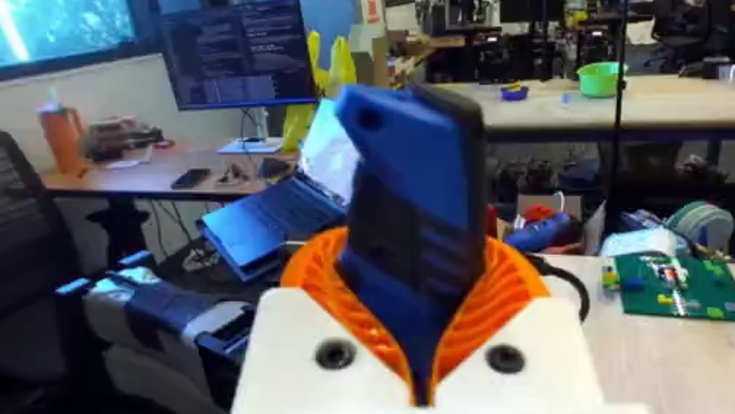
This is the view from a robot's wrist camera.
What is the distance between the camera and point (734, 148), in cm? Approx. 335.8 centimeters
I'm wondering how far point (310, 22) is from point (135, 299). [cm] Approx. 284.8 centimeters
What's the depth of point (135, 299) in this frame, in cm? Approx. 49.3 centimeters
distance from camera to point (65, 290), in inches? Approx. 20.7 inches
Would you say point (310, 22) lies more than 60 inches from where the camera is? Yes
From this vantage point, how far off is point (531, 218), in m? Approx. 1.143 meters
